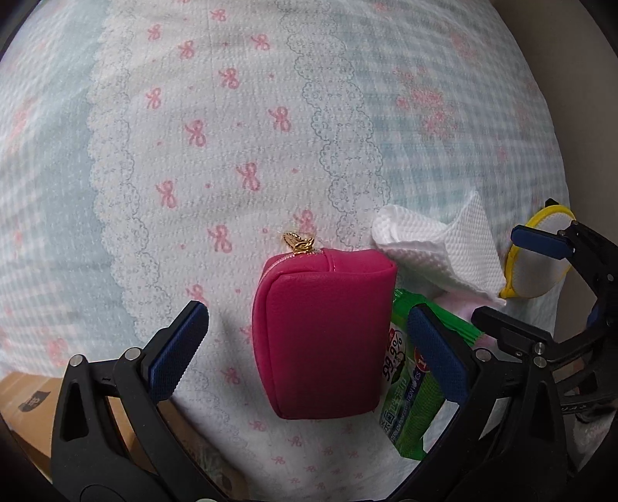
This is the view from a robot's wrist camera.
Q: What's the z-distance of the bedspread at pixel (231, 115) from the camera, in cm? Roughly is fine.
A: 12 cm.
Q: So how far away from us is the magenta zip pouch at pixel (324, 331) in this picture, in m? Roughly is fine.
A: 0.10 m.
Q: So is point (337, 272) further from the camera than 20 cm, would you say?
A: No.
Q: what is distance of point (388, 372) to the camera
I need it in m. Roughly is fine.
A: 0.12 m.
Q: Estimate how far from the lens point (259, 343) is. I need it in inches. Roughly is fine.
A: 4 in.
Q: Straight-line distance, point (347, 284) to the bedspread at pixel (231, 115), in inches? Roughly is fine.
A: 4 in.
